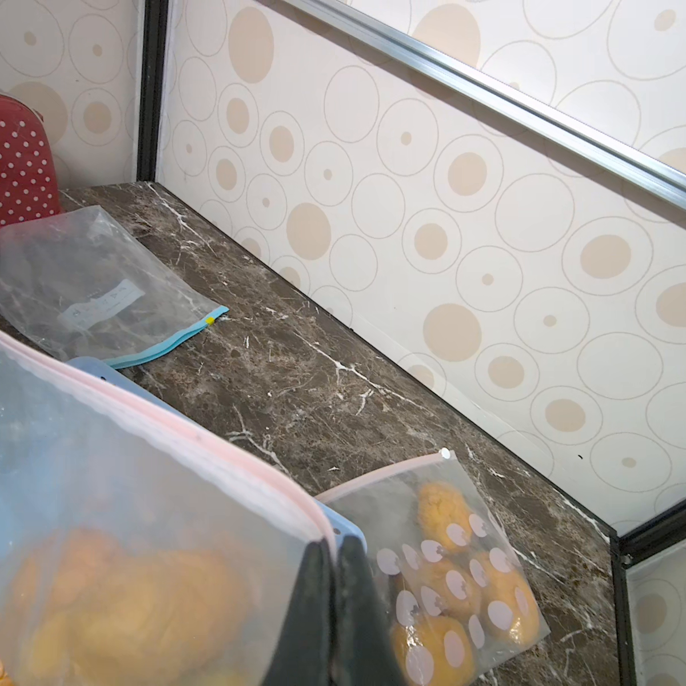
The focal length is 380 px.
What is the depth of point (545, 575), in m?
0.515
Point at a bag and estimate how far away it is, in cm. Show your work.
Location: (62, 272)
Edges: (7, 227), (165, 353)
Size in the image = sqrt((165 - 7)**2 + (353 - 227)**2) = 202 px
Actual size ~ 26.6 cm
Distance = focal length * actual size / size in the image = 380 * 26.6 / 202 = 50.0 cm
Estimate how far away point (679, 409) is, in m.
0.556
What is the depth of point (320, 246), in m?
0.769
